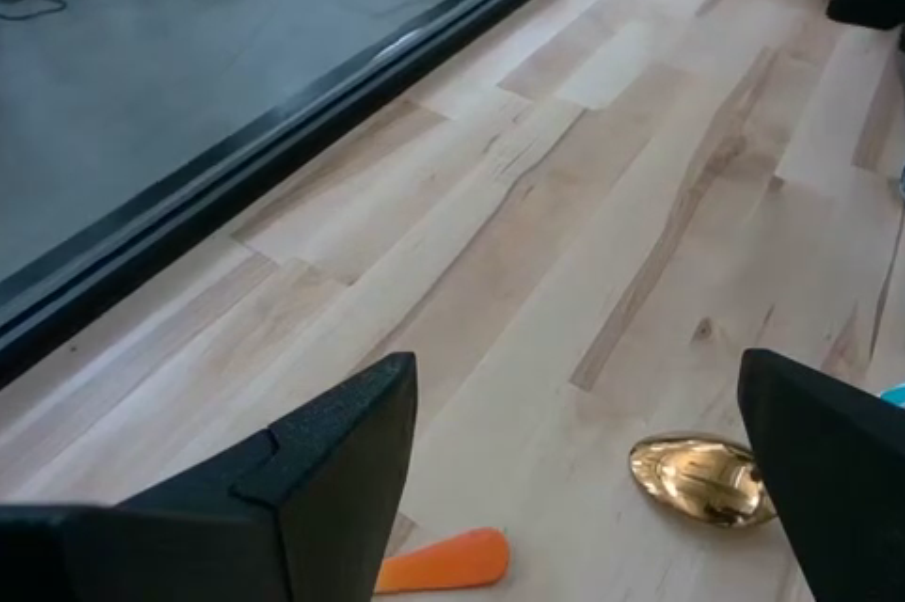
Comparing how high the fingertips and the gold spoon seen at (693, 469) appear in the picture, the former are higher.
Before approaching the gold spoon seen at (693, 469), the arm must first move 6.5 cm to the right and 12.1 cm down.
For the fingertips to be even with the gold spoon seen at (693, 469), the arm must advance 12.9 cm.
